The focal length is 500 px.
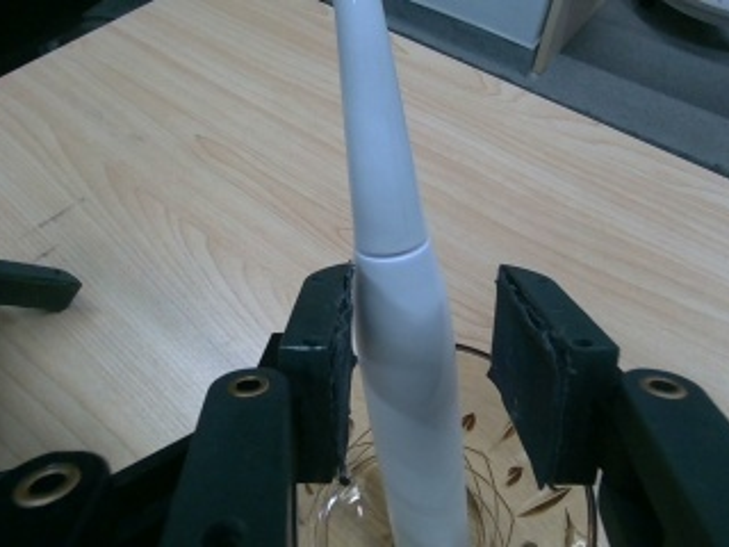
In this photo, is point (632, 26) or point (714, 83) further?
point (632, 26)

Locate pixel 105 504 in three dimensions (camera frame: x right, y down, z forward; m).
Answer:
(-0.029, 0.026, 0.057)

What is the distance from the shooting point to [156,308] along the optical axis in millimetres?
260

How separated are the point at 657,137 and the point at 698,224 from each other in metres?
1.079

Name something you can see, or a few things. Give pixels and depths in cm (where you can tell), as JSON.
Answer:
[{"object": "white electric toothbrush", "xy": [390, 283], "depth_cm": 8.7}, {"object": "clear glass cup", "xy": [554, 513]}]

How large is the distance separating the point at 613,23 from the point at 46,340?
5.599 ft

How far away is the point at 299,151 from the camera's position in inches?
12.75

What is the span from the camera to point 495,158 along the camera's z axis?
1.050ft

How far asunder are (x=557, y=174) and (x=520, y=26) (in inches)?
45.71

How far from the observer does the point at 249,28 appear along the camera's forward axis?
0.405m

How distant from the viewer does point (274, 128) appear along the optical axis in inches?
13.24

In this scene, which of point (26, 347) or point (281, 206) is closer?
point (26, 347)

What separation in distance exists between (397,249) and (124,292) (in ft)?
0.738

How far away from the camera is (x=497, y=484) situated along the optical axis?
20.3 centimetres

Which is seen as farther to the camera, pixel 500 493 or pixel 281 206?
pixel 281 206

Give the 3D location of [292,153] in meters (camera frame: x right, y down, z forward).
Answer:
(-0.046, -0.077, 0.322)

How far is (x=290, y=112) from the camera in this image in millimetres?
345

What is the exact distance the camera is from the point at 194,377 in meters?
0.239
